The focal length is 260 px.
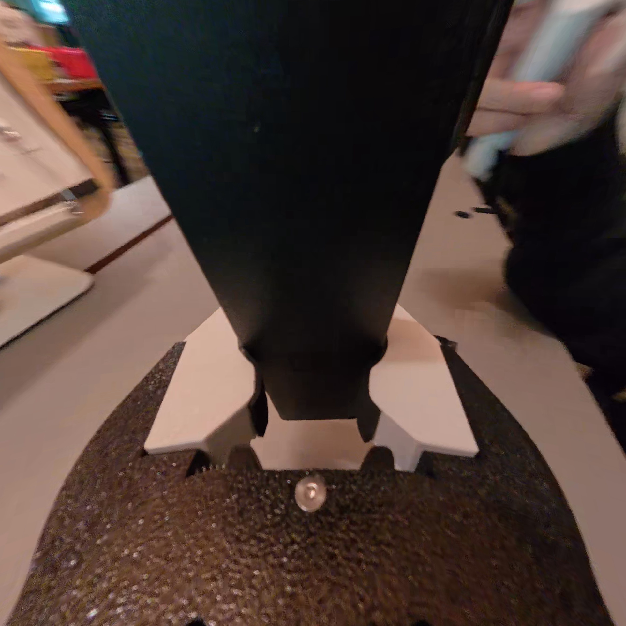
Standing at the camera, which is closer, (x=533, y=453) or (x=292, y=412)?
(x=533, y=453)

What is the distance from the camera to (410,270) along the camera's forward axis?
1.275ft

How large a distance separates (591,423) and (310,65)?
343mm

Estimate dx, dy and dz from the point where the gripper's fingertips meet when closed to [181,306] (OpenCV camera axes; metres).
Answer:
(-0.156, 0.007, 0.160)

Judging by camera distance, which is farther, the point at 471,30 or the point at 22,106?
the point at 22,106

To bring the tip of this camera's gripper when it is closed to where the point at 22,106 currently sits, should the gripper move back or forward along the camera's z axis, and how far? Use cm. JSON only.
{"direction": "forward", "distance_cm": 9.1}

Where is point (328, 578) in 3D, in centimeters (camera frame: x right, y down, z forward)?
(0.2, 4.1, 4.0)

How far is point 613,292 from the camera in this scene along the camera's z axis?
0.24 metres

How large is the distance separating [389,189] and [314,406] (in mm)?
98

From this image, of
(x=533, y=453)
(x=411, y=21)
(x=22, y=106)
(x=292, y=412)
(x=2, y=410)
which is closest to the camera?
(x=411, y=21)

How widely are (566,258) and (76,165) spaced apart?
1.616 feet

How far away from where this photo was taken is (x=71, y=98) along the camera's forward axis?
142.7cm

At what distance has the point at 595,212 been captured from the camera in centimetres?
21.4

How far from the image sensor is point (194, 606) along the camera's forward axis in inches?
1.49

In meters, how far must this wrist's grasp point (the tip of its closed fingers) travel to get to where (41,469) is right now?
0.24

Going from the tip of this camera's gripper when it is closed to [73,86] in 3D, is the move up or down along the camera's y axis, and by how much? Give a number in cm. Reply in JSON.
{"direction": "up", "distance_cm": 110.9}

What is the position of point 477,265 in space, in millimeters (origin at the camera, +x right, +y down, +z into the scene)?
(254, -73, 406)

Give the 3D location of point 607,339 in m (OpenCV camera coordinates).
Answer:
(0.297, 0.026, 0.265)

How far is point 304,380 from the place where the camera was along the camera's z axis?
0.10 meters

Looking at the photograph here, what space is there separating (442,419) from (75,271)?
0.45 meters

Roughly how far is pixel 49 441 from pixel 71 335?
117 mm

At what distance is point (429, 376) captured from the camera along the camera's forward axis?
0.262ft

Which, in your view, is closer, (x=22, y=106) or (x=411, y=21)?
(x=411, y=21)

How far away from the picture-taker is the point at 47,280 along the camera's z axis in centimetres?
32.9

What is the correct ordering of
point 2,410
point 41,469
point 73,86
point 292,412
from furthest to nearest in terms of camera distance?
1. point 73,86
2. point 2,410
3. point 41,469
4. point 292,412

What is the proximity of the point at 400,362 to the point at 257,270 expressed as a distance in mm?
54

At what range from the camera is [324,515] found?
47 mm
